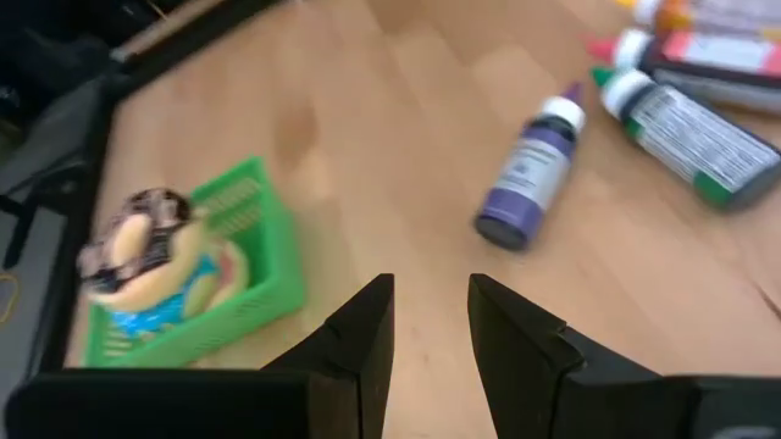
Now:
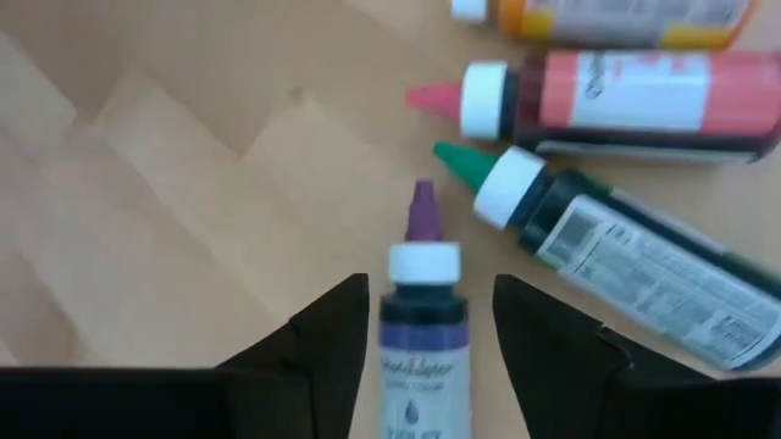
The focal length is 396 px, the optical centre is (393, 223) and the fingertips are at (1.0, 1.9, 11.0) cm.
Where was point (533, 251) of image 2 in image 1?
[629, 122]
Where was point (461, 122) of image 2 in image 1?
[612, 59]
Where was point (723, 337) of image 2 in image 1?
[734, 167]
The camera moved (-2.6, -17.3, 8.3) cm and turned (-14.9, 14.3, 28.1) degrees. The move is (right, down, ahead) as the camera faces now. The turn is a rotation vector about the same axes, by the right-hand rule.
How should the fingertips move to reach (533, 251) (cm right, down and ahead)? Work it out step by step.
Same point in image 1: (629, 122)
Lens distortion: small
With the camera's turn undone = (629, 122) rotated by (14.9, -14.3, -28.1) degrees = (435, -63)
Shift in y = -63 - 251 = -314 px
Pixels from centre = -63 - 223 = -286 px
Depth = (focal length * move down - pixels from centre * move ahead) / shift = (396 * (-17.3) - (-286) * 8.3) / (-314) = (-6850.8 - (-2373.8)) / (-314) = -4477 / (-314) = 14.3 cm
Right of the camera = (x - centre x) * depth / focal length = (533 - 393) * 14.3 / 396 = 5.1 cm
Down from the camera = (y - centre y) * depth / focal length = (251 - 223) * 14.3 / 396 = 1.0 cm
Offset = (right, down, depth) - fingertips = (5.1, 1.0, 14.3) - (1.0, 1.9, 11.0) = (4.1, -0.9, 3.3) cm
Between the fingers? no
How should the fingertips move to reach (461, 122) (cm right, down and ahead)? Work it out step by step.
Same point in image 1: (612, 59)
Lens distortion: small
With the camera's turn undone = (612, 59) rotated by (14.9, -14.3, -28.1) degrees = (392, -130)
Shift in y = -130 - 122 = -252 px
Pixels from centre = -130 - 223 = -353 px
Depth = (focal length * move down - pixels from centre * move ahead) / shift = (396 * (-17.3) - (-353) * 8.3) / (-252) = (-6850.8 - (-2929.9)) / (-252) = -3920.9 / (-252) = 15.6 cm
Right of the camera = (x - centre x) * depth / focal length = (461 - 393) * 15.6 / 396 = 2.7 cm
Down from the camera = (y - centre y) * depth / focal length = (122 - 223) * 15.6 / 396 = -4.0 cm
Offset = (right, down, depth) - fingertips = (2.7, -4.0, 15.6) - (1.0, 1.9, 11.0) = (1.7, -5.9, 4.6) cm
Between the fingers? no
